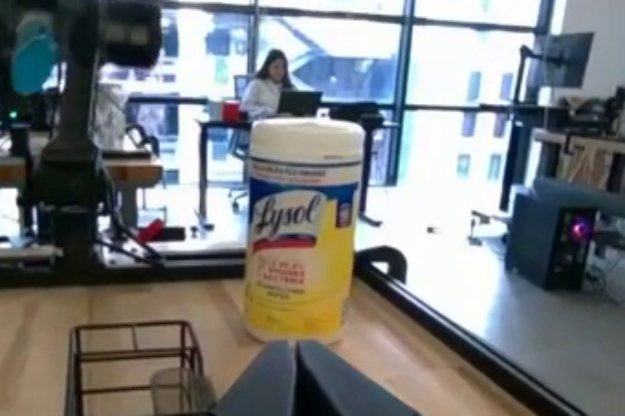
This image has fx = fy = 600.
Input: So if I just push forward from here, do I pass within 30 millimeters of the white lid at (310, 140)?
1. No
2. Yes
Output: 1. No
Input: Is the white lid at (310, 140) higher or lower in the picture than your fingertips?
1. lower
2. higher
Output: 2. higher
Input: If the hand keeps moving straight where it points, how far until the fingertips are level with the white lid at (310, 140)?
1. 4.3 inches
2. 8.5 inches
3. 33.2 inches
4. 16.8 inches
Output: 4. 16.8 inches
